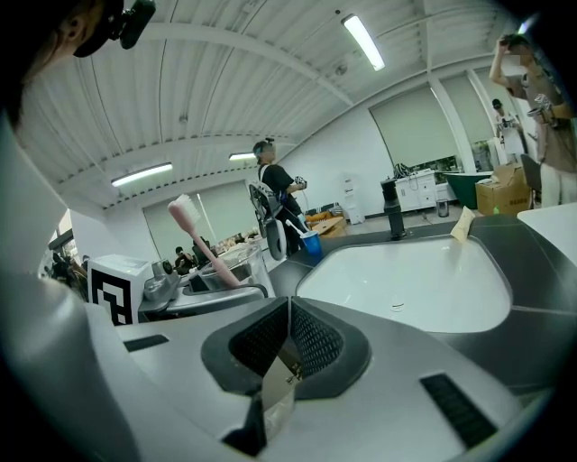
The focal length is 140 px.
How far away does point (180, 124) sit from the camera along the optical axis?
4.832 ft

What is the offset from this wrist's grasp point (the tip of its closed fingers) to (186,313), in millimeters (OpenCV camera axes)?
(-87, 22, -12)

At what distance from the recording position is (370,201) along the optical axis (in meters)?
3.131

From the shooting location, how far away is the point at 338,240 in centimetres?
56.4

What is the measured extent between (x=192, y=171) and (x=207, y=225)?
1.662 m

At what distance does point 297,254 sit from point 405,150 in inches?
139.00

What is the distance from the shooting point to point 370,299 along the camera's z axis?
0.216 meters

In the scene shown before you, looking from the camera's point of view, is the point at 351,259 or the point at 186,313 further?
the point at 351,259

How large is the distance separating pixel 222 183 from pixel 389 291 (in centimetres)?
498.8

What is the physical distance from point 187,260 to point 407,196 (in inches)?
202.49

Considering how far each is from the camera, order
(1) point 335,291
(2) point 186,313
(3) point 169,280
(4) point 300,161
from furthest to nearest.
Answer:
(4) point 300,161
(1) point 335,291
(3) point 169,280
(2) point 186,313

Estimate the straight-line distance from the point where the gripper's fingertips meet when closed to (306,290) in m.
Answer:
0.242

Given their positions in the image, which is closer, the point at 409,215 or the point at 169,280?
the point at 169,280

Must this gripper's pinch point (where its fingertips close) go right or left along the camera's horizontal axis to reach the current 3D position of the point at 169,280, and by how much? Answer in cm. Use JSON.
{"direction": "left", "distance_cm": 14.0}

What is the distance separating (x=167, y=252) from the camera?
10.194 ft

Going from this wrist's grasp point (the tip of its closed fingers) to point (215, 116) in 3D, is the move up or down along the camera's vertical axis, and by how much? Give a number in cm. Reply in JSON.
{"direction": "up", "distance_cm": 198.0}

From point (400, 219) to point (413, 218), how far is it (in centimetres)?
273.3

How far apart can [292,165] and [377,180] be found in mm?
2638

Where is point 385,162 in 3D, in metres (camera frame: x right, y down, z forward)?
(2.204, -1.573, 2.585)

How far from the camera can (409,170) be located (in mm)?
1978

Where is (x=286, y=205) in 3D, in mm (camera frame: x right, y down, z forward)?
(-39, -266, 1397)

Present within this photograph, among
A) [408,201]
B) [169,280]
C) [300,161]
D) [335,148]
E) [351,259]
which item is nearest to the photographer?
[169,280]

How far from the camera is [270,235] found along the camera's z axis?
1537 mm

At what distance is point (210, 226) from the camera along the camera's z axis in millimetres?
3986

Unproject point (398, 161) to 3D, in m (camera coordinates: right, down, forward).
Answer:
(2.466, -1.562, 2.409)

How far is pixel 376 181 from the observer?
2.873 meters

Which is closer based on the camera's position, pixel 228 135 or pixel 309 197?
pixel 228 135
